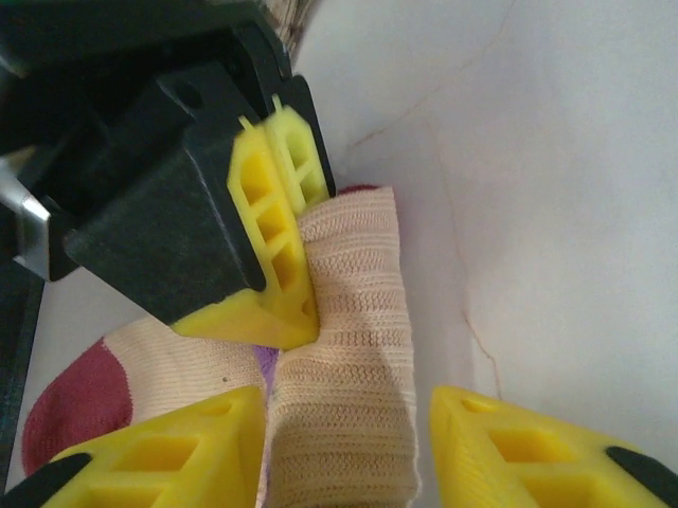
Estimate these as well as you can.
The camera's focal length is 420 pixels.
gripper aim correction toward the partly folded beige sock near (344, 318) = left by 0.0 cm / up by 0.9 cm
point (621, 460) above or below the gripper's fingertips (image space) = below
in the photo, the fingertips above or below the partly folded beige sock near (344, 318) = below
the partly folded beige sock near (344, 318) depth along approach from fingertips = 2.3 cm
